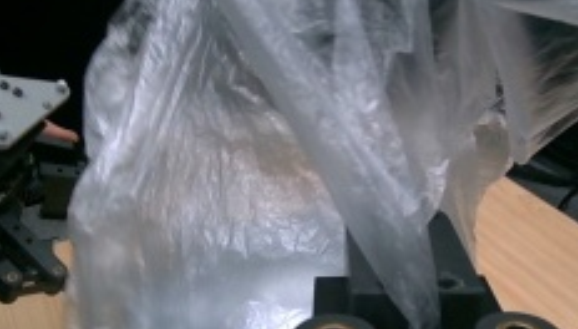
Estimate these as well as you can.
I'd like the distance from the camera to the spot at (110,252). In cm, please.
17 centimetres.
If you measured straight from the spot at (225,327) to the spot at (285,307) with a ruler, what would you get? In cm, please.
2 centimetres.
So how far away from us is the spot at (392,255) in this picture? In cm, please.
8 centimetres.
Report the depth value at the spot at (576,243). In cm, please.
54 centimetres.
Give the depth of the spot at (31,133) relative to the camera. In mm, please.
312 millimetres.
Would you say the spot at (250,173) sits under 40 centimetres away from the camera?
Yes.
